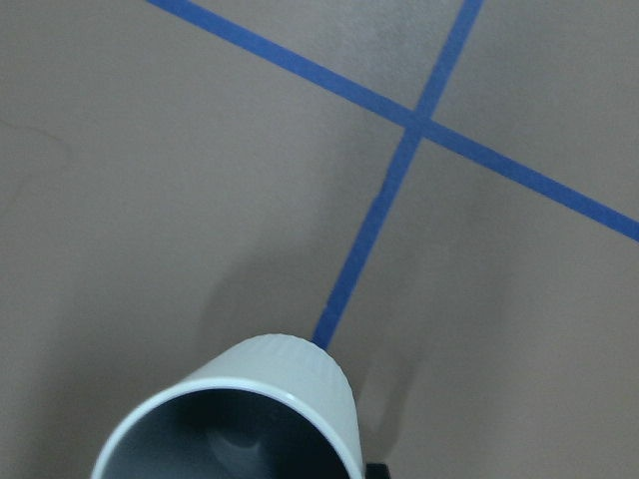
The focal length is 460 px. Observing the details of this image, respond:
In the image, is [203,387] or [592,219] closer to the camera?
[203,387]

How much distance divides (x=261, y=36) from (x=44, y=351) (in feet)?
0.630

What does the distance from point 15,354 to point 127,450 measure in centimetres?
11.5

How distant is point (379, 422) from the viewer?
0.236 meters

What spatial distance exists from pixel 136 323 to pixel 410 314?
13.9 cm

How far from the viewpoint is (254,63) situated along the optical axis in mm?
240

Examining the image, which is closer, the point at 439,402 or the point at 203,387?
the point at 203,387

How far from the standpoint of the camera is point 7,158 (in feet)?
0.748

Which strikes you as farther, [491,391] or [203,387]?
[491,391]

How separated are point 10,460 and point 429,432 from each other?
0.678 feet

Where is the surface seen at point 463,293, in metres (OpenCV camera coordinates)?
(0.075, 0.029, 0.243)

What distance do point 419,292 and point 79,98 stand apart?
200 millimetres

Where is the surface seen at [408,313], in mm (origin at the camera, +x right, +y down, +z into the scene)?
(46, 39, 240)

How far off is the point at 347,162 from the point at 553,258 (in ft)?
0.400

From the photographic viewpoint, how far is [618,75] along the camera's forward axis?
25.6 centimetres

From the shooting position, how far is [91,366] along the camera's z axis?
226 mm

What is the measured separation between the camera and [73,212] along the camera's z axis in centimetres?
22.9

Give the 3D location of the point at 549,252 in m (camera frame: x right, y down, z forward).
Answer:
(0.123, 0.008, 0.248)

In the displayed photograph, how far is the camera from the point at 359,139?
24.3 centimetres

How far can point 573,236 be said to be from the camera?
249mm

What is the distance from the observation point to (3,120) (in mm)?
229
